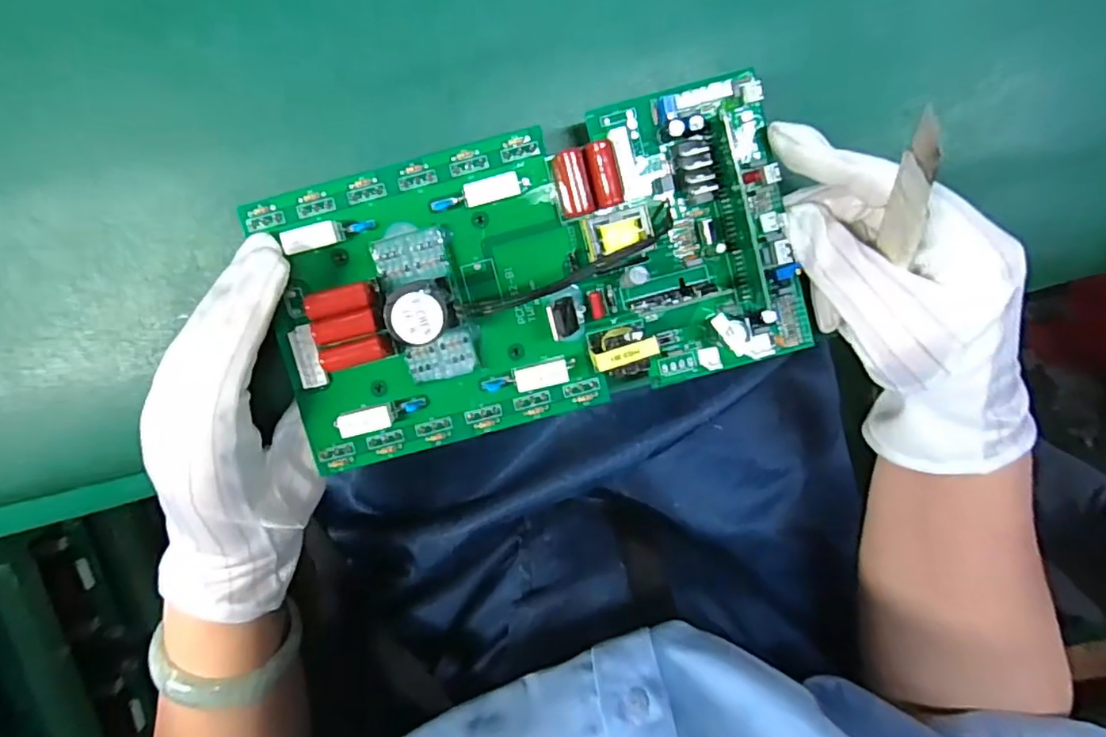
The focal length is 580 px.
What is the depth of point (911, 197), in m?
0.20
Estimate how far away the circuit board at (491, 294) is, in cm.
24.5
